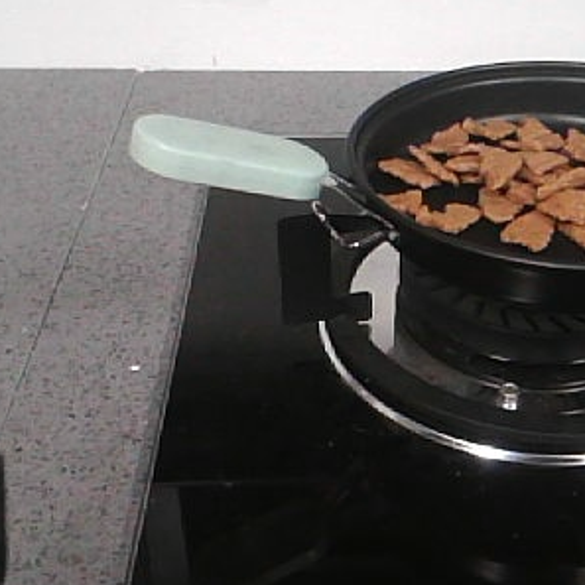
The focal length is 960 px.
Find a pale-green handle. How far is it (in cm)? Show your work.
Pixel: (182, 148)
Endpoints: (130, 139), (326, 176)
Apparent size = √((326 - 130)² + (176 - 139)²) = 199 px
Physical size ≈ 6.3 cm
Depth = focal length · physical size / apparent size = 960 · 6.3 / 199 = 30.4 cm
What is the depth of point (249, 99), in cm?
60.4
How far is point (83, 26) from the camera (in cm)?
62.0
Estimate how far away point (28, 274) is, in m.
0.448
